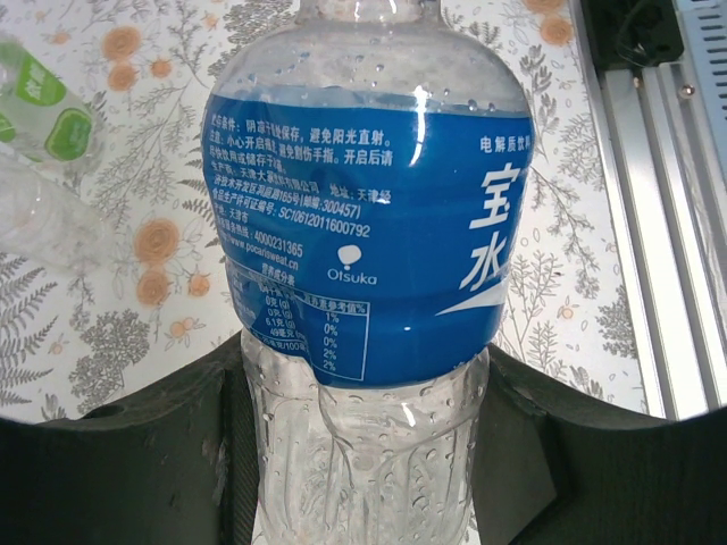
<question>Would you say the blue label is narrower than 7 centimeters?
[A] Yes [B] No</question>
<answer>[A] Yes</answer>
<question>Image-space vertical direction needed to move the blue label onto the bottle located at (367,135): up or down?
[A] down [B] up</question>
<answer>[B] up</answer>
